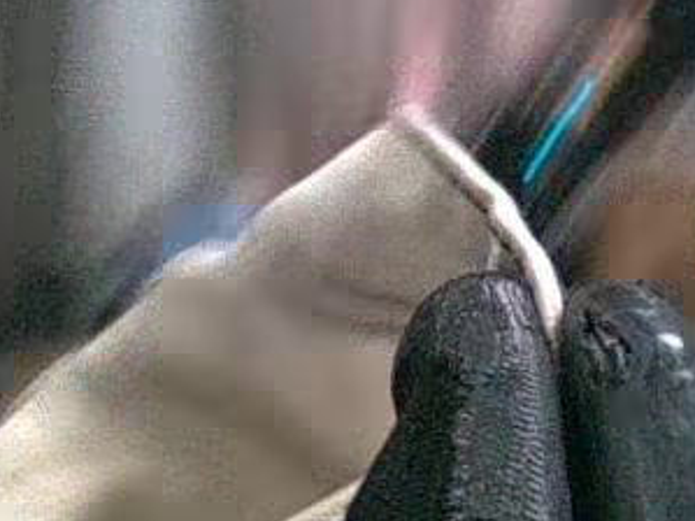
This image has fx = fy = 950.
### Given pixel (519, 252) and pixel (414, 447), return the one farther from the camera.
Pixel (519, 252)

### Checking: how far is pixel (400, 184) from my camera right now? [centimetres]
11.0 cm

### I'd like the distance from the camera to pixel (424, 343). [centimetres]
7.9 cm

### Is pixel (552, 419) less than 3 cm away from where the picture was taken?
No

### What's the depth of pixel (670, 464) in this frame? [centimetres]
6.3 cm

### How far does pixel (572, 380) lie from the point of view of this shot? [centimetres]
7.9 cm

